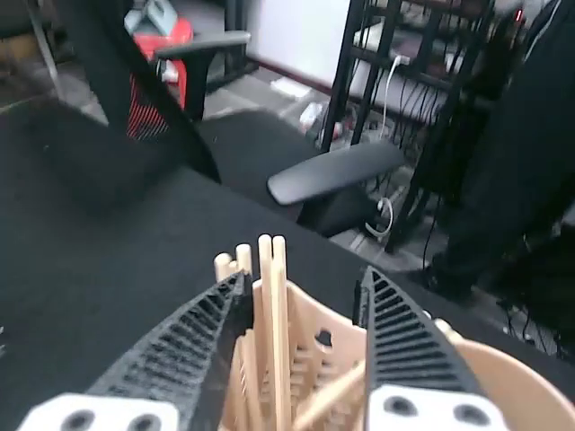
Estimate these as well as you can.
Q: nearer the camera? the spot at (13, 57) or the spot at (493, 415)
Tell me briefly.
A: Pretty sure it's the spot at (493, 415).
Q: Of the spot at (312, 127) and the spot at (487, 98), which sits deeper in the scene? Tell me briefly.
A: I think the spot at (312, 127).
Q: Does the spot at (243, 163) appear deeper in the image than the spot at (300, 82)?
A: no
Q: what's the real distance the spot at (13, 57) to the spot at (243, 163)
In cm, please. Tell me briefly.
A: Roughly 165.7 cm.
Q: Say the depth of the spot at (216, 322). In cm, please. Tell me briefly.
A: Its depth is about 10.4 cm.
